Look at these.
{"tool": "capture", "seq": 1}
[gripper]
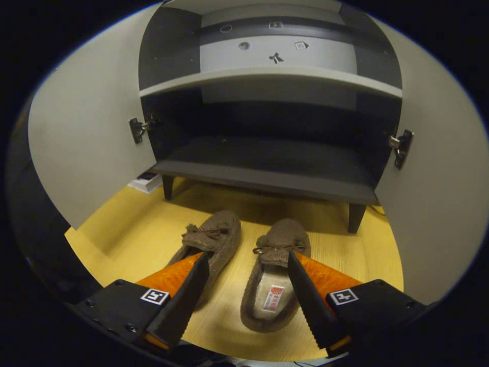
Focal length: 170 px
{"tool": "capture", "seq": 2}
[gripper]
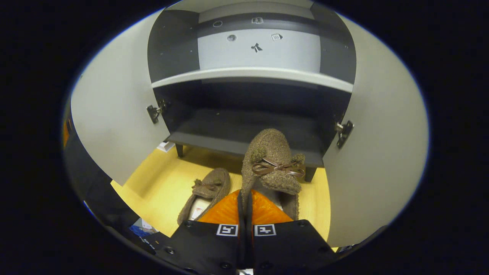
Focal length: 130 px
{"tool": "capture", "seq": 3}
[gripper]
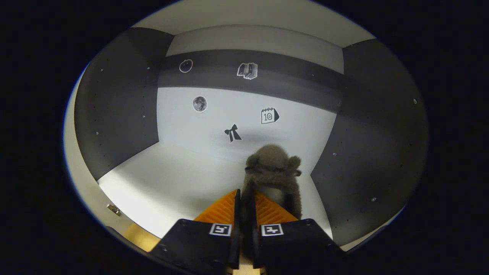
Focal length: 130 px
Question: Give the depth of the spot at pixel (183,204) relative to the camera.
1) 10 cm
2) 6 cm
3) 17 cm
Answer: 3) 17 cm

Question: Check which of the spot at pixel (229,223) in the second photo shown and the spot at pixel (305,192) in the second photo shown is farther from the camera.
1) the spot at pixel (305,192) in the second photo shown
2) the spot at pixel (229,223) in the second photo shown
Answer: 1) the spot at pixel (305,192) in the second photo shown

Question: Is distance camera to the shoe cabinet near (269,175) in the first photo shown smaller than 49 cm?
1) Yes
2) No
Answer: 1) Yes

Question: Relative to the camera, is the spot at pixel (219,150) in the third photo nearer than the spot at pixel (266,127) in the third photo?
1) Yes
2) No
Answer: 2) No

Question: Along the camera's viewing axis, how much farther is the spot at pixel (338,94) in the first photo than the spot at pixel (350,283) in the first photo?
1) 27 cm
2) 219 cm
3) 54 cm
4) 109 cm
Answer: 1) 27 cm

